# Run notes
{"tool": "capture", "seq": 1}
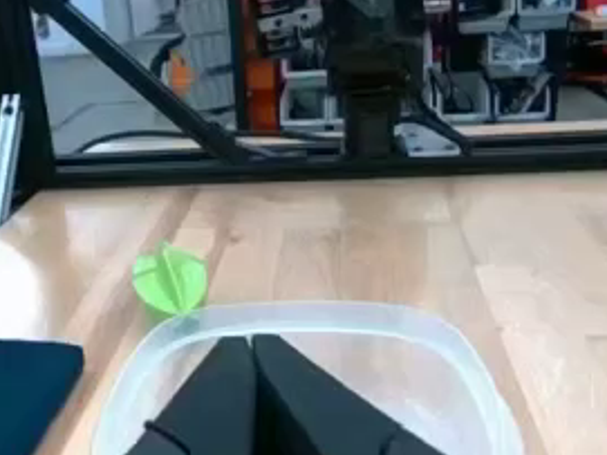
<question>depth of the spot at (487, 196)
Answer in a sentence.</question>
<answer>By my estimate, the spot at (487, 196) is 68.3 centimetres from the camera.</answer>
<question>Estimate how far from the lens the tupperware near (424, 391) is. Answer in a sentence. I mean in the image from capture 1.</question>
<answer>From the lens, the tupperware near (424, 391) is about 38.8 centimetres away.</answer>
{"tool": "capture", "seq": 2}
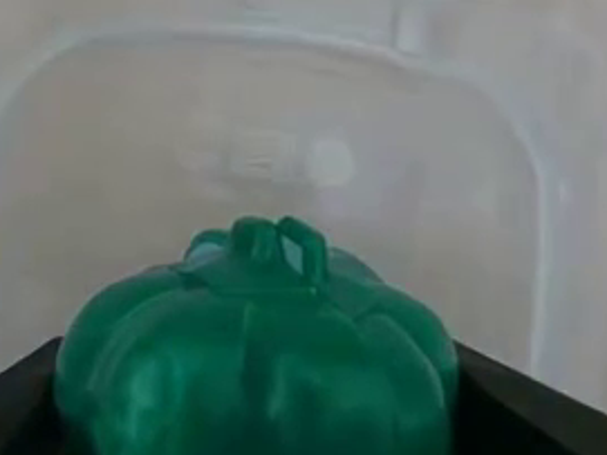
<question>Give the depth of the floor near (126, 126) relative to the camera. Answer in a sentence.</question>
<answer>The floor near (126, 126) has a depth from the camera of 12.5 centimetres.</answer>
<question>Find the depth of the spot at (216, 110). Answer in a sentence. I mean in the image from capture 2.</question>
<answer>The camera is separated from the spot at (216, 110) by 12.7 centimetres.</answer>
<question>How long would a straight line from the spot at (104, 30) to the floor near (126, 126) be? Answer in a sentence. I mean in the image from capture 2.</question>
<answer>The real-world distance between the spot at (104, 30) and the floor near (126, 126) is approximately 1.7 centimetres.</answer>
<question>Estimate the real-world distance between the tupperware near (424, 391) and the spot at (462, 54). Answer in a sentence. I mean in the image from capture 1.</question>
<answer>The real-world distance between the tupperware near (424, 391) and the spot at (462, 54) is approximately 214.2 centimetres.</answer>
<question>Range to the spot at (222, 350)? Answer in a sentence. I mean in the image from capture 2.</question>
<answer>The range from the camera to the spot at (222, 350) is 7.4 centimetres.</answer>
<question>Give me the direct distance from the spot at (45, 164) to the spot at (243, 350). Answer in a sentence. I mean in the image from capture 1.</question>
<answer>As the crow flies, the spot at (45, 164) to the spot at (243, 350) is 72.2 centimetres.</answer>
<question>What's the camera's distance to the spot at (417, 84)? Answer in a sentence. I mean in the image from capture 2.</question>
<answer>The camera sees the spot at (417, 84) at a depth of 13.1 centimetres.</answer>
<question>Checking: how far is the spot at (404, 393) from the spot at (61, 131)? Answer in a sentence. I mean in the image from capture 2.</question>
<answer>The spot at (404, 393) and the spot at (61, 131) are 7.8 centimetres apart.</answer>
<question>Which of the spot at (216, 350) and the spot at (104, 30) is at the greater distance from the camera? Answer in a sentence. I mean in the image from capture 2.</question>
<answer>When the spot at (216, 350) and the spot at (104, 30) are compared by camera distance, the farther is the spot at (104, 30).</answer>
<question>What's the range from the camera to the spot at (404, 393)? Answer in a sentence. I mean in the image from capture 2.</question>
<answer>From the lens, the spot at (404, 393) is about 7.9 centimetres away.</answer>
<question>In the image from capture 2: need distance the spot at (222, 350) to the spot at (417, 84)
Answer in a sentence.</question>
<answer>The 3D distance between the spot at (222, 350) and the spot at (417, 84) comes to 7.3 centimetres.</answer>
